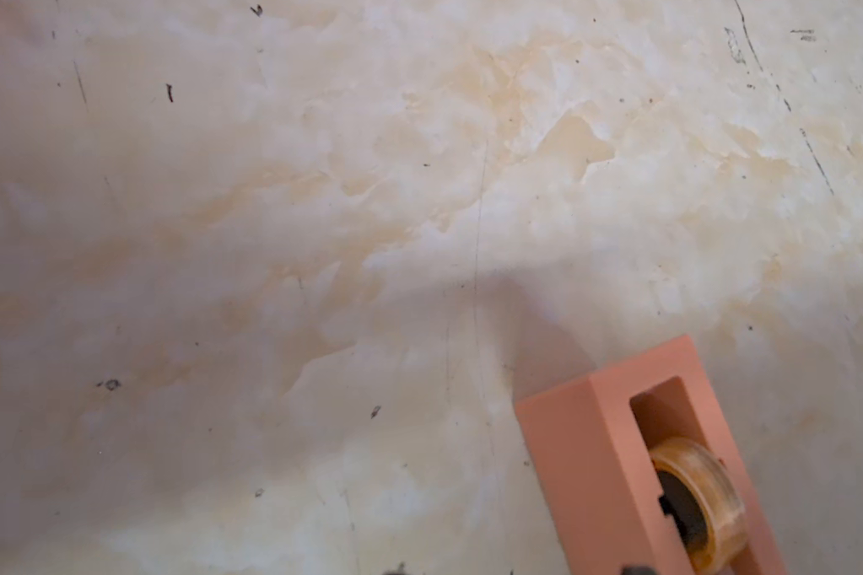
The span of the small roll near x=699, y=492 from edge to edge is 2.0 centimeters.
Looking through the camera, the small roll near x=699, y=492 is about 16.4 centimeters away.
